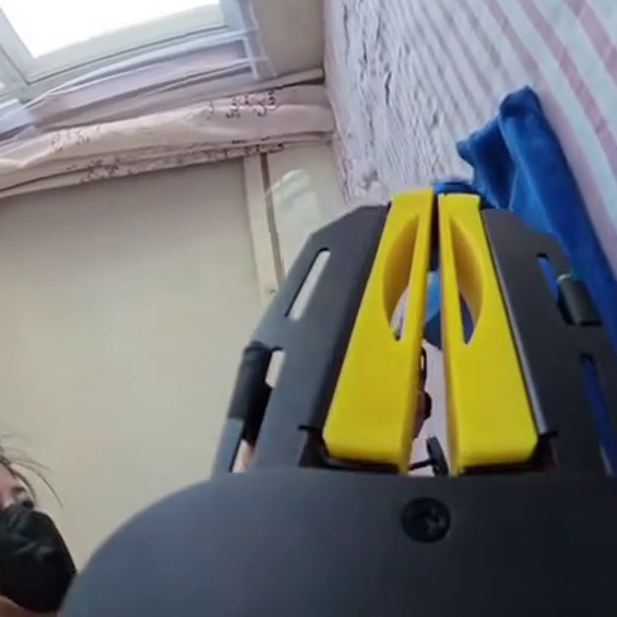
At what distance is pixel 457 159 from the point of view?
0.44 metres

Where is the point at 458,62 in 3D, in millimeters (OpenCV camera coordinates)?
(141, -241, 347)

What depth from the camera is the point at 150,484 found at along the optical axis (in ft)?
8.09

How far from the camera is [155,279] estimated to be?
2710 millimetres

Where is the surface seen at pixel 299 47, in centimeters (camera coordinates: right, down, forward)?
(-12.0, -145.3, 211.3)

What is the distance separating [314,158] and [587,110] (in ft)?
8.87

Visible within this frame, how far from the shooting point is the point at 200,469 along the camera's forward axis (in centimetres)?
244.3

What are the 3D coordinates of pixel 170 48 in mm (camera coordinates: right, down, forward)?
(-946, -1501, 2258)

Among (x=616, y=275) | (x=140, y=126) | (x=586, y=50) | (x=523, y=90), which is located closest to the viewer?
(x=586, y=50)

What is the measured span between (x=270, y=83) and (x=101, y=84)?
3.622 ft

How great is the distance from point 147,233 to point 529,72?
2.85m

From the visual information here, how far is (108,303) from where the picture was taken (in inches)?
106.61

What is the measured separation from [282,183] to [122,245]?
1.17 m

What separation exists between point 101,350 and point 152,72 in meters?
1.73

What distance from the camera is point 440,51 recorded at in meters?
0.39

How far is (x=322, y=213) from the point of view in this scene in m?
2.61

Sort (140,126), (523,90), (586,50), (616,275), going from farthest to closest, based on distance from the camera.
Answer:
(140,126), (523,90), (616,275), (586,50)

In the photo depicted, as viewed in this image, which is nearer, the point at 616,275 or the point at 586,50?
the point at 586,50

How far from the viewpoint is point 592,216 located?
20.8 centimetres

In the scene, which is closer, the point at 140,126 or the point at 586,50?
the point at 586,50

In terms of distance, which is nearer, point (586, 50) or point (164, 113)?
point (586, 50)

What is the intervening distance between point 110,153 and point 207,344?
1317 mm

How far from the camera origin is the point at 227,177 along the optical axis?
2.80m
